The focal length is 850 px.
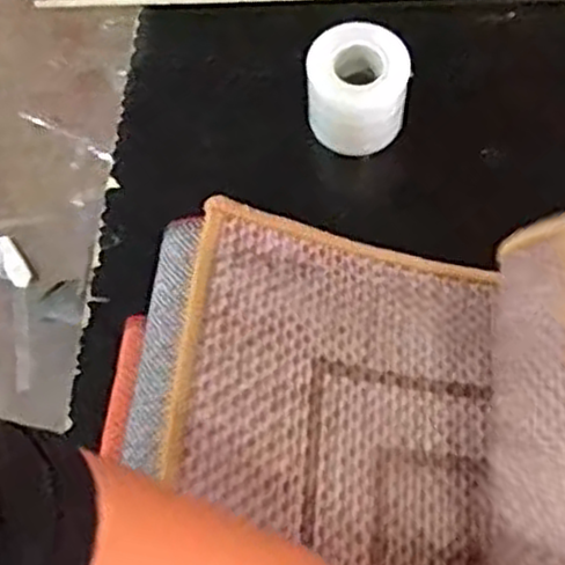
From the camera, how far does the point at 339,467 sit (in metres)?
0.428

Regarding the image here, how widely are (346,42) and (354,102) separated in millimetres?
38

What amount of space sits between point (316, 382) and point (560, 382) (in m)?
0.121

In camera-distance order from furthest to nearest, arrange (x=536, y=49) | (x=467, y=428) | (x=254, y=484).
(x=536, y=49) → (x=467, y=428) → (x=254, y=484)

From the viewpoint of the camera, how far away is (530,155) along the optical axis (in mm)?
608

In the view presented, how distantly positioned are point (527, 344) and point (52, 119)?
4.044 feet

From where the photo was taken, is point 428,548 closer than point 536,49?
Yes

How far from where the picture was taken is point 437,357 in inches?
18.50

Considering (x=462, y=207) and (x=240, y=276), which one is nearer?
(x=240, y=276)

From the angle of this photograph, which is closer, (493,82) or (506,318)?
(506,318)

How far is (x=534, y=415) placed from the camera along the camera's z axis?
1.275 feet

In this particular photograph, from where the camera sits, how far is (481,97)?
0.606 m

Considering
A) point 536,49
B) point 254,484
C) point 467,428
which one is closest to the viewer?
point 254,484

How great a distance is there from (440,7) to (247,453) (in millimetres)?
368

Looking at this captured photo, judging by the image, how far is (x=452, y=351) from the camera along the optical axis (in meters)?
0.474

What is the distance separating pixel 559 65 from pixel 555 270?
273mm

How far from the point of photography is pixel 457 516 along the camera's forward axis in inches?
17.54

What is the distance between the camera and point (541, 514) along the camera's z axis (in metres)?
0.380

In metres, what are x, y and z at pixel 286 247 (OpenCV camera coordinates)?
(0.002, -0.019, 0.451)

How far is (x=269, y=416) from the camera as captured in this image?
0.420 meters

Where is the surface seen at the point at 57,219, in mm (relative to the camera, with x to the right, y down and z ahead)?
(-361, -104, 1388)

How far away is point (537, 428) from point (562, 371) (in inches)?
1.18

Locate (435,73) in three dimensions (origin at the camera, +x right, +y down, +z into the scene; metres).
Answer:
(0.113, -0.154, 0.608)
